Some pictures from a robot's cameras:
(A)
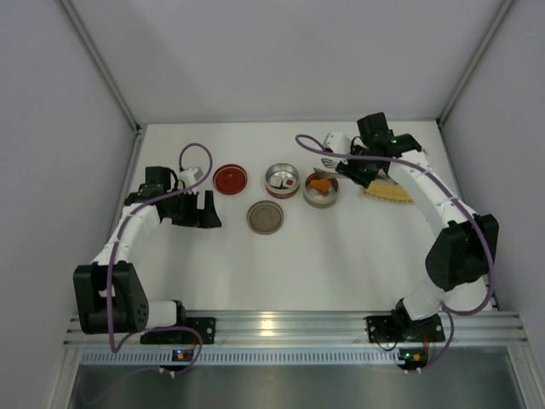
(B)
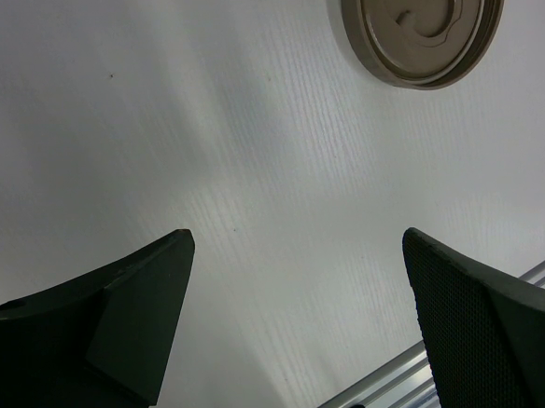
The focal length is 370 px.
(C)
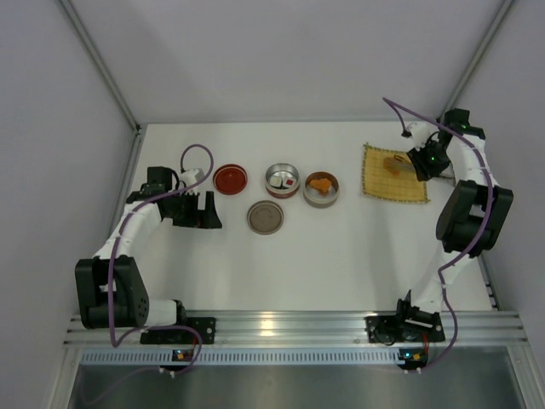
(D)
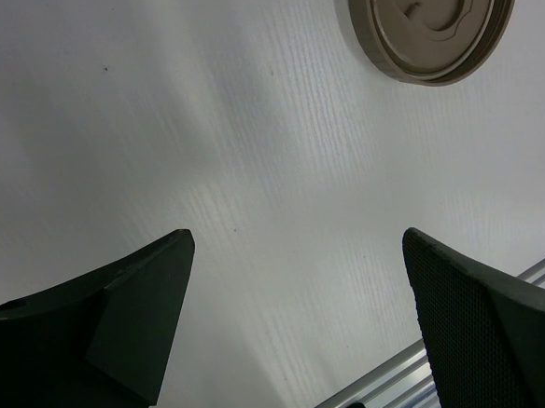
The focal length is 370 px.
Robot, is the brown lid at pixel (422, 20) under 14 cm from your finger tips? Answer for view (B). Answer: No.
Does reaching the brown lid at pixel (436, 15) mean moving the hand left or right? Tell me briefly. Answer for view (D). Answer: Measured against the claw, the brown lid at pixel (436, 15) lies right.
